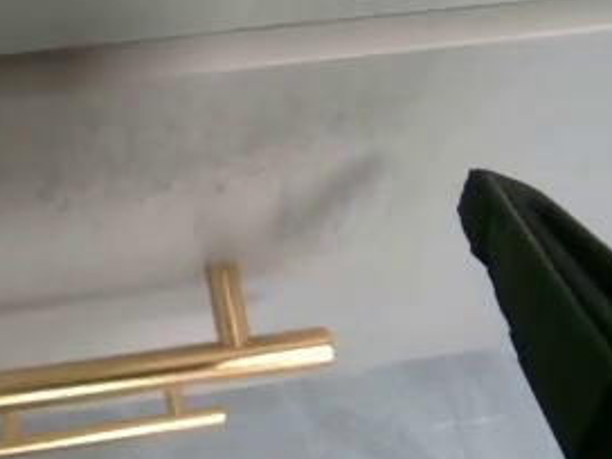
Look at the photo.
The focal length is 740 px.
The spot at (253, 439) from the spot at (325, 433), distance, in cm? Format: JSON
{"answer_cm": 6.5}
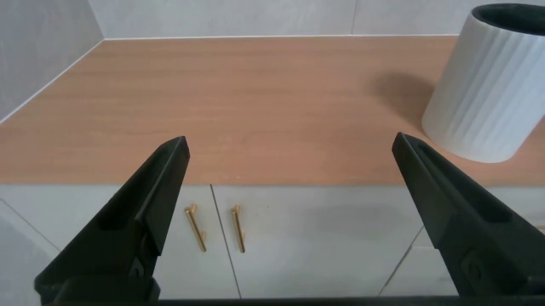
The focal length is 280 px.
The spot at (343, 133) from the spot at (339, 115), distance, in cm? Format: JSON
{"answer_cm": 5.8}
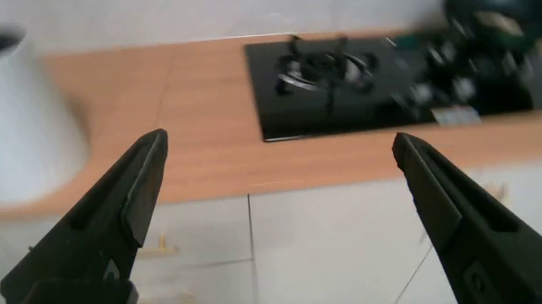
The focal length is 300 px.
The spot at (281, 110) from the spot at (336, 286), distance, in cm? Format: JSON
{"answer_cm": 50.4}
